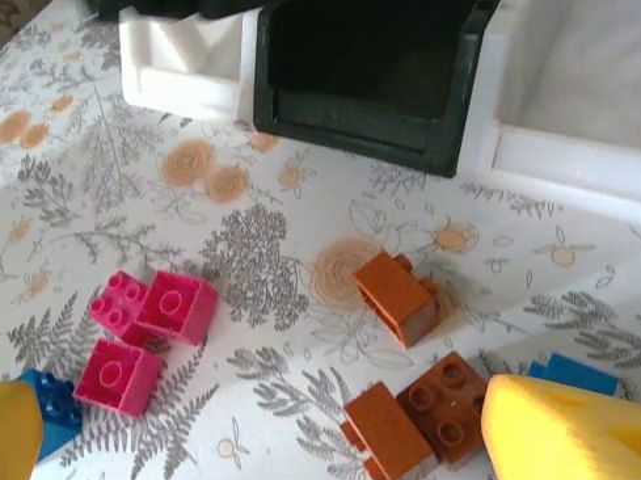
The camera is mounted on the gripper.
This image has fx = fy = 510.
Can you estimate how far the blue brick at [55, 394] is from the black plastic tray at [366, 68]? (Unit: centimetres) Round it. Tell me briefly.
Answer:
Just about 27 cm.
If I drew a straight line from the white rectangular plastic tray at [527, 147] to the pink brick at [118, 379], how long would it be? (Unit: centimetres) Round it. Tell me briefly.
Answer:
approx 22 cm
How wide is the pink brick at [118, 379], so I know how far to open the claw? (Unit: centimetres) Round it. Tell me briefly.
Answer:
4 cm or so.
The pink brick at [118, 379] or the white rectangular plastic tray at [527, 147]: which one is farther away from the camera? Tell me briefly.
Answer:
The pink brick sits farther back.
